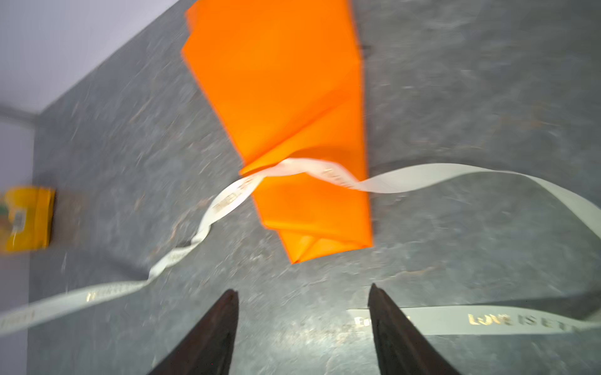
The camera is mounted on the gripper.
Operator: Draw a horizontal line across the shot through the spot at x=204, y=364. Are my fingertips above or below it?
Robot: above
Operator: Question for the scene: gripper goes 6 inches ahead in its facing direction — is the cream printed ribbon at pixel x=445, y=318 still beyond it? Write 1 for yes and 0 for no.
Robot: 0
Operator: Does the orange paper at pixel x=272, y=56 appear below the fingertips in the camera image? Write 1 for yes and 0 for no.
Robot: 0
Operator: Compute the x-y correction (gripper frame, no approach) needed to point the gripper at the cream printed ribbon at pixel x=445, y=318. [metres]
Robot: right by 0.148, down by 0.130
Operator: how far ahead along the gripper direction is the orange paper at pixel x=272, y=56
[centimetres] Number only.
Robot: 27.3
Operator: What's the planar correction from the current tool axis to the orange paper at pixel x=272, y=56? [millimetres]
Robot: left by 39, up by 100
